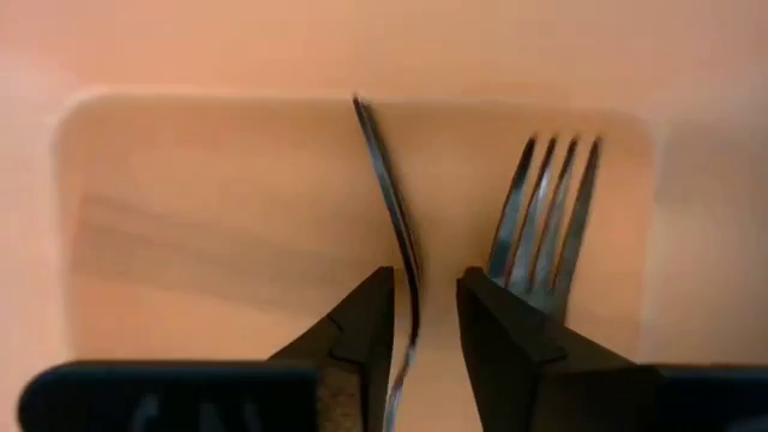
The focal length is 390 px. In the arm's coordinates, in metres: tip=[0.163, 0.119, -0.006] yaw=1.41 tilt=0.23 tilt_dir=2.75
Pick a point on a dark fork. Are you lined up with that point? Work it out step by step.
Dark fork: pixel (396, 228)
Spot straight below the gripper: (425, 283)
Error right in the image ≈ -0.009 m
Error up in the image ≈ 0.016 m
Image right, in the arm's axes = (cos(yaw), sin(yaw)) = (cos(1.41), sin(1.41)) = (0.160, 0.987)
Image up, in the arm's axes = (-sin(yaw), cos(yaw)) = (-0.987, 0.160)
Move = error right × image right + error up × image up = -0.009 × (0.160, 0.987) + 0.016 × (-0.987, 0.160) = (-0.017, -0.006) m
Goal = tip + move = (0.163, 0.119) + (-0.017, -0.006) = (0.146, 0.113) m
Distance to move = √((-0.017)² + (-0.006)²) = 0.018 m
Lined up (within 0.02 m)? 0.018 < 0.02, so yes
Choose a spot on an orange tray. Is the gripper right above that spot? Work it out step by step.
Orange tray: pixel (180, 216)
Spot straight below the gripper: (425, 283)
Error right in the image ≈ -0.068 m
Error up in the image ≈ 0.018 m
Image right, in the arm's axes = (cos(yaw), sin(yaw)) = (cos(1.41), sin(1.41)) = (0.160, 0.987)
Image up, in the arm's axes = (-sin(yaw), cos(yaw)) = (-0.987, 0.160)
Move = error right × image right + error up × image up = -0.068 × (0.160, 0.987) + 0.018 × (-0.987, 0.160) = (-0.029, -0.064) m
Goal = tip + move = (0.163, 0.119) + (-0.029, -0.064) = (0.134, 0.055) m
Distance to move = √((-0.029)² + (-0.064)²) = 0.070 m
Lined up (within 0.02 m)? 0.070 ≥ 0.02, so no
